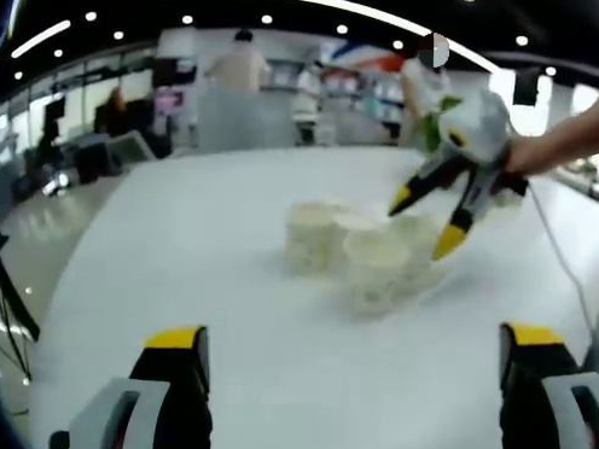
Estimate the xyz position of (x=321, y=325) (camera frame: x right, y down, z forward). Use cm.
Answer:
(2.2, 11.4, 27.5)

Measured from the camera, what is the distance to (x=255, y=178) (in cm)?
73.5

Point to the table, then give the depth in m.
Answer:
(213, 272), 0.356 m

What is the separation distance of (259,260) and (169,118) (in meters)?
2.944

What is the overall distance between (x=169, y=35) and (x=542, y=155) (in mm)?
5585

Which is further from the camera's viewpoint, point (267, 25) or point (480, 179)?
point (267, 25)

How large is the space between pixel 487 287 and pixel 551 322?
12.8 cm

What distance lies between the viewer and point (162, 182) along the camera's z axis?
2.310 ft

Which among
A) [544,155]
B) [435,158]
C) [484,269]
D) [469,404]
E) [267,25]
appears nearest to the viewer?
[469,404]

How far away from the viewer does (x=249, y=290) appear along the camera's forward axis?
32.6cm

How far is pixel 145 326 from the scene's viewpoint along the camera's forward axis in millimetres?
254

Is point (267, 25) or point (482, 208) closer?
point (482, 208)

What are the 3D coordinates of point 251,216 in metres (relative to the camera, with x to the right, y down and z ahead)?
(-0.097, -0.015, 0.514)

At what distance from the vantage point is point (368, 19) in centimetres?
409.8

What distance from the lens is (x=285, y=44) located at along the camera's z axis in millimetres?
4178

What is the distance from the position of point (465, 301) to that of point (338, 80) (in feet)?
17.742

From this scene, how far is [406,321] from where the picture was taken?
0.894ft

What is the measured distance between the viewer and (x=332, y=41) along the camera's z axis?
433.5 centimetres
